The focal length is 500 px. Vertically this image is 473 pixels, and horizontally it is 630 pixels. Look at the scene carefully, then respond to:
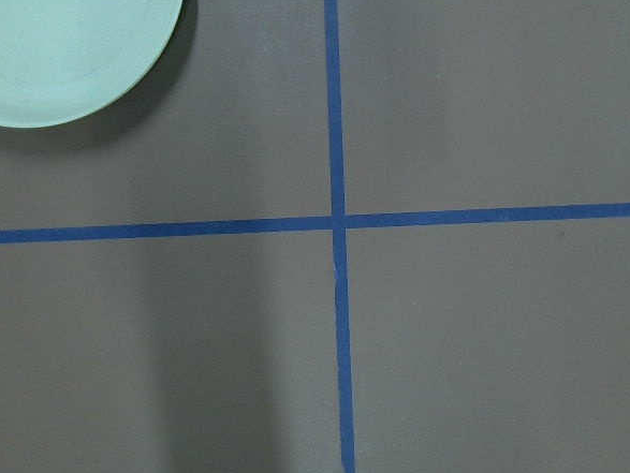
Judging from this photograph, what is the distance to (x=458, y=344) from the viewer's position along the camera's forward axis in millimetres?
373

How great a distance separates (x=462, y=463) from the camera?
1.232 feet

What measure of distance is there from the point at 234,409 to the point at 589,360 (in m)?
0.27

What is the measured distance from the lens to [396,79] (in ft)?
1.21

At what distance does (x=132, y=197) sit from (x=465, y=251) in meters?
0.25

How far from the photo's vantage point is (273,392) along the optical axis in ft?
1.24

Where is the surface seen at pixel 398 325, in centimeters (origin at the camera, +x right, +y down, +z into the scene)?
(6.3, 6.7, 37.4)

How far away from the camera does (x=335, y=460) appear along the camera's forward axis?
0.38 metres

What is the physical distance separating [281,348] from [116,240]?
15.0 cm

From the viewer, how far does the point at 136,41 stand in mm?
363

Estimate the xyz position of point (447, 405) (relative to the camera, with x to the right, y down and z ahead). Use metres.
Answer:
(0.099, 0.128, 0.375)

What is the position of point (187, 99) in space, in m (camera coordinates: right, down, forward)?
(-0.096, -0.104, 0.372)

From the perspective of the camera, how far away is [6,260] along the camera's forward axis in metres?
0.38

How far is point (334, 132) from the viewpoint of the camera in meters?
0.37

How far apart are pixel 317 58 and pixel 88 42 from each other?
0.565 ft

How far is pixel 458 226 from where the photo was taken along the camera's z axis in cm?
37.1

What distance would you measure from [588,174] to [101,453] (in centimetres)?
42.5

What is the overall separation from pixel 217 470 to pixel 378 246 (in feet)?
0.69
